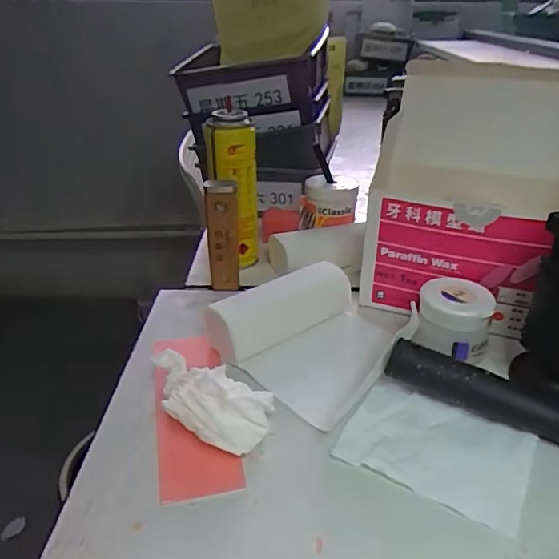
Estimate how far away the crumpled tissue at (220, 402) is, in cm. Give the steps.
Edge pixels: (153, 361), (268, 431)
True size ≈ 8.1 cm
Apparent size = √((268 − 153)² + (431 − 361)²) = 135 px
Focal length ≈ 510 px
Depth = focal length × true size ÷ apparent size = 510 × 8.1 ÷ 135 = 30.6 cm
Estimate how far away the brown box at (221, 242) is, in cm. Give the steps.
Edge pixels: (220, 181), (225, 290)
True size ≈ 9.1 cm
Apparent size = √((225 − 220)² + (290 − 181)²) = 109 px
Depth = focal length × true size ÷ apparent size = 510 × 9.1 ÷ 109 = 42.6 cm
